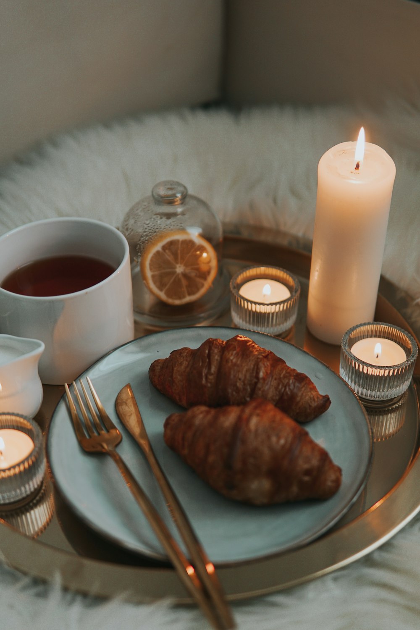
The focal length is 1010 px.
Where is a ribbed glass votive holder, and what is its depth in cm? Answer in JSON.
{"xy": [261, 302], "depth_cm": 76.4}
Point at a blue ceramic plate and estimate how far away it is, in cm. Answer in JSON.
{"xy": [196, 496], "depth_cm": 63.7}
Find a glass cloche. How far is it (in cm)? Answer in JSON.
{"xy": [175, 259], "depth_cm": 79.1}
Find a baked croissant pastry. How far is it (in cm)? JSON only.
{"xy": [235, 379], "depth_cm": 66.9}
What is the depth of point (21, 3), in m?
0.855
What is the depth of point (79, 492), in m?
0.634
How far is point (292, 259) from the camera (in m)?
0.865
